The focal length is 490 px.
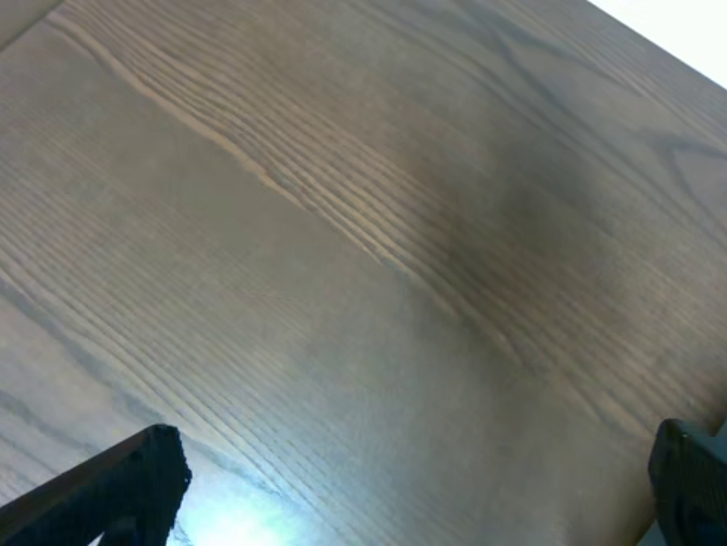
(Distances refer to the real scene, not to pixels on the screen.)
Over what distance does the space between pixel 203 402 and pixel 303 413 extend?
7.4 cm

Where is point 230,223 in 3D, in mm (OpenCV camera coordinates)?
(-107, -40, 414)

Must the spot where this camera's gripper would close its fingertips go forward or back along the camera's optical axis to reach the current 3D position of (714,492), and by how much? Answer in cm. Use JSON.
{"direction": "back", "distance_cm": 2.2}

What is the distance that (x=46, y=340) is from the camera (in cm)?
38.9

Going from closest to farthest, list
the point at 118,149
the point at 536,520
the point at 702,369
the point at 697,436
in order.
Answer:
the point at 697,436 → the point at 536,520 → the point at 702,369 → the point at 118,149

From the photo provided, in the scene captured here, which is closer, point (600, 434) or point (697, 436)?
point (697, 436)

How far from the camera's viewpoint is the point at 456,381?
381 millimetres

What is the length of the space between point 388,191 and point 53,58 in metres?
0.318

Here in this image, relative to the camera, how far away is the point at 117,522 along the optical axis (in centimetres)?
8.1

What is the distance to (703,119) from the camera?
447 millimetres

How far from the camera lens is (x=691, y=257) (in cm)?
41.0

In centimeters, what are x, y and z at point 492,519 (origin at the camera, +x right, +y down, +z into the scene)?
(9.6, 18.2, 35.5)

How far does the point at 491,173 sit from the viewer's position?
429mm

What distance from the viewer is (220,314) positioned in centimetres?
39.4

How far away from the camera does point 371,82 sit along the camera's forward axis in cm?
45.2

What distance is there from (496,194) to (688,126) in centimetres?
21.0

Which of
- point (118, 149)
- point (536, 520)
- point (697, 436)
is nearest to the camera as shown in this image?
point (697, 436)

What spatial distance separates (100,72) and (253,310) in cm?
25.8

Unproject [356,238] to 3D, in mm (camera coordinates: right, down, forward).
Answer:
(-5, -28, 411)

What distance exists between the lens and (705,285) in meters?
0.403

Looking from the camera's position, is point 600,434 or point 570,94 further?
point 570,94

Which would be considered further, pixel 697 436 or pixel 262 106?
pixel 262 106

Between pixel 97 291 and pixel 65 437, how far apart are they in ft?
0.353

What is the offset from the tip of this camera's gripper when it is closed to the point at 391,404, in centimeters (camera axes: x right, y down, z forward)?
(1.5, 6.6, 28.1)

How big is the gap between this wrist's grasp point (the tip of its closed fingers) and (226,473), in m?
0.309

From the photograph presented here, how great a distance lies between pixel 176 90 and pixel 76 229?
0.480 feet

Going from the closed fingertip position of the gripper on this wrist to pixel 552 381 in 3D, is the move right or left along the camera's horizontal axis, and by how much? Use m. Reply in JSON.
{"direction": "right", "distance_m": 0.144}
